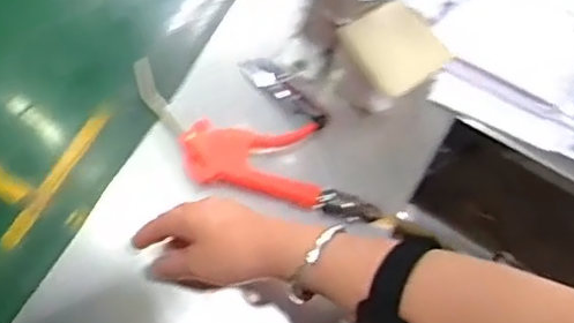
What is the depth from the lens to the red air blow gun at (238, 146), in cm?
62.2
